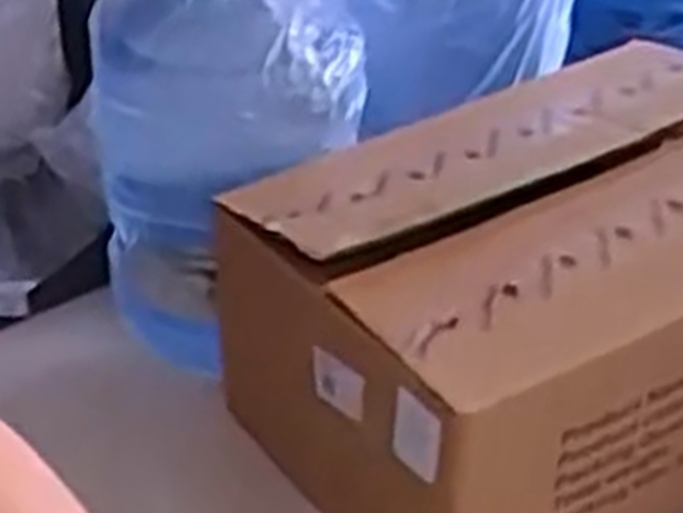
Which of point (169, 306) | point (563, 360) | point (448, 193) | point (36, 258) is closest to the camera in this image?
point (563, 360)

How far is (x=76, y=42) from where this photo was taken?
152.5cm

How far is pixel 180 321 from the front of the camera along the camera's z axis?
57.56 inches

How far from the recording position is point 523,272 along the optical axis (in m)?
1.186

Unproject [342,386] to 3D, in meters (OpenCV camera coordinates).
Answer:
(0.000, 0.109, 1.185)

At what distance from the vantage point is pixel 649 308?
45.68 inches

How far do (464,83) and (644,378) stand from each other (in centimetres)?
45.0

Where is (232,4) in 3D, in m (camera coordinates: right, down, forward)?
(-0.101, -0.230, 1.285)

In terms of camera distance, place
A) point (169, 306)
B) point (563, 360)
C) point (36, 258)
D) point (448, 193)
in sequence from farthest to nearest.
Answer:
point (36, 258)
point (169, 306)
point (448, 193)
point (563, 360)

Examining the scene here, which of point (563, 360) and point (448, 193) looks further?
point (448, 193)

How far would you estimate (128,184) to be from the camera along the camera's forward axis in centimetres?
138.0

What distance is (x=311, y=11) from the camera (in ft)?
4.288

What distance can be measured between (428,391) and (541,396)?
8.6 centimetres

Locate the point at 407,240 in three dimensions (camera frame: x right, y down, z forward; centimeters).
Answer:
(5.3, -1.3, 119.5)

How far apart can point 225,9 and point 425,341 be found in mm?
388

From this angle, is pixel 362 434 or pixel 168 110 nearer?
pixel 362 434

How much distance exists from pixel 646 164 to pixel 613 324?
0.714ft

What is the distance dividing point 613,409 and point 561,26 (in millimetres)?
574

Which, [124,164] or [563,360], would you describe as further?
[124,164]

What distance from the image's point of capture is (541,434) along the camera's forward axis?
3.635ft

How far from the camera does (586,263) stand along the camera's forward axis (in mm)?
1200

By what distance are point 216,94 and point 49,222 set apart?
0.413m

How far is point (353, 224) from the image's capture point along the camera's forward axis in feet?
4.071
